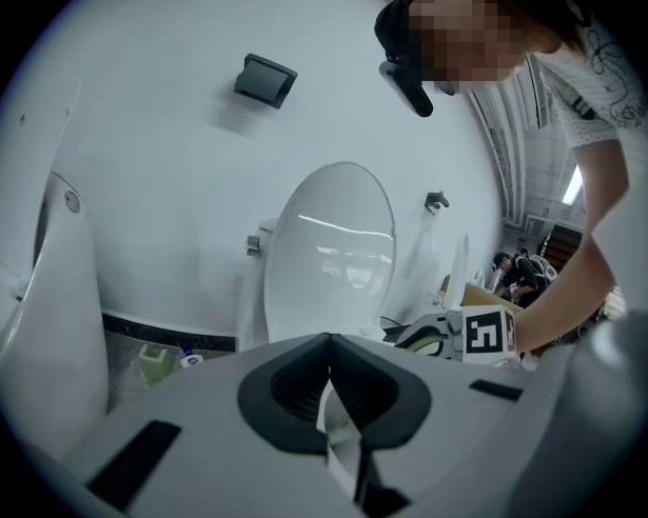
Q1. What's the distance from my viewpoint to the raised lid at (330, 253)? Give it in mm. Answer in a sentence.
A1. The camera sees the raised lid at (330, 253) at a depth of 346 mm.

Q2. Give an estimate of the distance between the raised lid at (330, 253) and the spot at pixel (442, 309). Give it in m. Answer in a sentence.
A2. The direct distance between the raised lid at (330, 253) and the spot at pixel (442, 309) works out to 0.957 m.

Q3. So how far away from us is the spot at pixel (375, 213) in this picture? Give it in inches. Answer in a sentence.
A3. The spot at pixel (375, 213) lies at roughly 15.7 in from the camera.

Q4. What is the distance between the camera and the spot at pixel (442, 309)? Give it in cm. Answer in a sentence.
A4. The camera is separated from the spot at pixel (442, 309) by 85.3 cm.

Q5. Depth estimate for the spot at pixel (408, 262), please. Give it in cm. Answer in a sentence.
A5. Along the camera's viewing axis, the spot at pixel (408, 262) is 99.3 cm out.

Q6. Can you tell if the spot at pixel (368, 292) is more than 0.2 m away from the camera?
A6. Yes.

